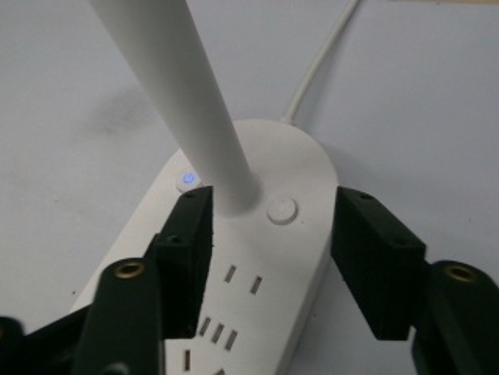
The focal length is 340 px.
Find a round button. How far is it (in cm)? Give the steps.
Position in the image: (281, 210)
Edges: (267, 210), (297, 210)
Size in pixels = 297 - 267 = 30 px
Physical size: about 1.4 cm
Distance from the camera = focal length * physical size / size in pixels = 340 * 1.4 / 30 = 15.9 cm
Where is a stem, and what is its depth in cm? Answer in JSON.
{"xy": [183, 86], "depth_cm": 10.0}
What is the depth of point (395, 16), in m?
0.252
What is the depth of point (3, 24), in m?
0.414
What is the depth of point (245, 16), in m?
0.297
